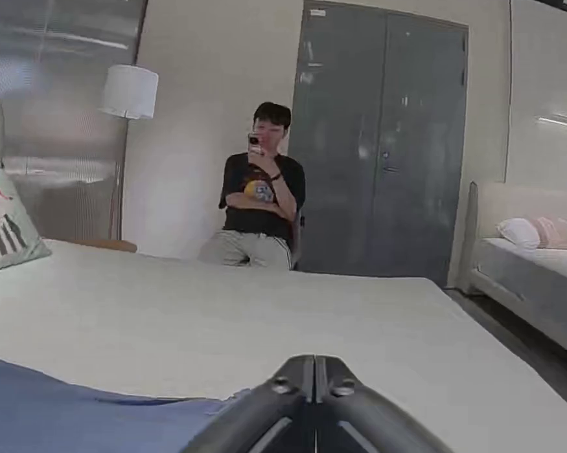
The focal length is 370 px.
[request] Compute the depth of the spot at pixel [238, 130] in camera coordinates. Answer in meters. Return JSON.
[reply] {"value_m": 2.8}
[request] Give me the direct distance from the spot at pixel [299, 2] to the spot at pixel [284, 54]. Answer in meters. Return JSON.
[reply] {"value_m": 0.5}
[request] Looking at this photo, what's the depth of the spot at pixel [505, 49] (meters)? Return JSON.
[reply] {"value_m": 2.6}
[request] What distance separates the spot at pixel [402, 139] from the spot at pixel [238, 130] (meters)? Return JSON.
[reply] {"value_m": 1.3}
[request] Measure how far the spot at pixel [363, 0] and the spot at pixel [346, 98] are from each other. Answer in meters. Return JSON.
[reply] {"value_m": 0.9}
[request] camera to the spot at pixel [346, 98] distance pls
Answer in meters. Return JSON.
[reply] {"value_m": 2.8}
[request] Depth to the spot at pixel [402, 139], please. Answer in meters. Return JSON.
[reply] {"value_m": 2.8}
